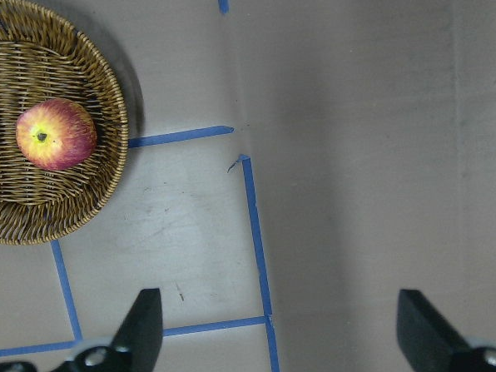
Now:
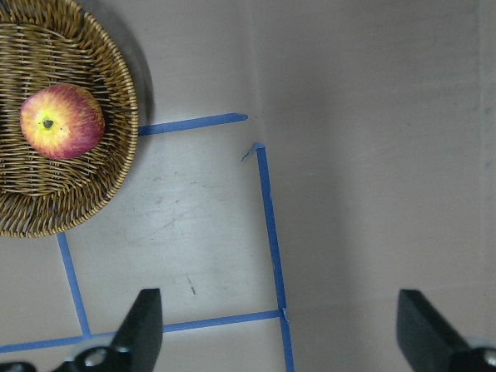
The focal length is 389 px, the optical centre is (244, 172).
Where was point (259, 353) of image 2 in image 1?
[246, 358]
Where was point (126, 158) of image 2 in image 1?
[116, 169]
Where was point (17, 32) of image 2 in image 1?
[15, 49]
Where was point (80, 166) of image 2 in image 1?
[73, 176]
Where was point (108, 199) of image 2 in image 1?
[99, 208]
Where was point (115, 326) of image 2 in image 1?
[109, 330]
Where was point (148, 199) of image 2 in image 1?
[138, 208]
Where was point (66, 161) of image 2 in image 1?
[60, 171]
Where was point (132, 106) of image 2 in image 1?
[122, 120]
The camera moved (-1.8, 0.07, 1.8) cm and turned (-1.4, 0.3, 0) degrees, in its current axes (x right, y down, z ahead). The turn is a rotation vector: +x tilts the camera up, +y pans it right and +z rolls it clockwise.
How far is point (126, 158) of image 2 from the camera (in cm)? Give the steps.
Match in image 1: (116, 169)
Lens distortion: small
With the camera's turn undone = (116, 169) rotated by (1.4, -0.3, 0) degrees = (114, 159)
Shift in x = 114 - 126 = -12 px
Pixels from centre = 114 - 244 = -130 px
Depth = (focal length * move right - pixels from centre * move ahead) / shift = (389 * (-1.8) - (-130) * 1.8) / (-12) = (-700.2 - (-234)) / (-12) = -466.2 / (-12) = 38.9 cm
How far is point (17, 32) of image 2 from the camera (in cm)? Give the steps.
Match in image 1: (15, 49)
Lens distortion: small
With the camera's turn undone = (15, 49) rotated by (1.4, -0.3, 0) degrees = (10, 38)
Shift in x = 10 - 17 = -7 px, too small to triangulate
Estimated depth ≈ 38.4 cm
